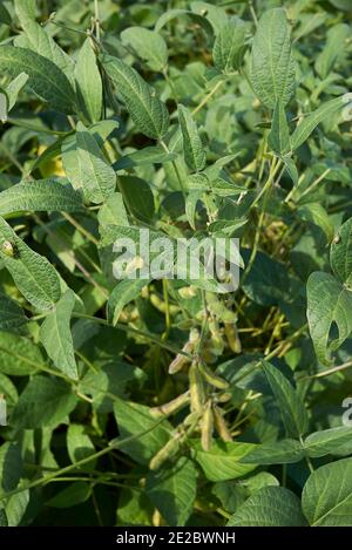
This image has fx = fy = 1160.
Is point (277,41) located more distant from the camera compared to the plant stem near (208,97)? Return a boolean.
False
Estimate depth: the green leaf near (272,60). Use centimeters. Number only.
98.5
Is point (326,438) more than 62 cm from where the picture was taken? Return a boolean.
True
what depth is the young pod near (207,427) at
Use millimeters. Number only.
1041
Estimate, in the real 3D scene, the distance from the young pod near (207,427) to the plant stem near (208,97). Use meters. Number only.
0.343
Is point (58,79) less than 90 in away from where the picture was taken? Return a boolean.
True
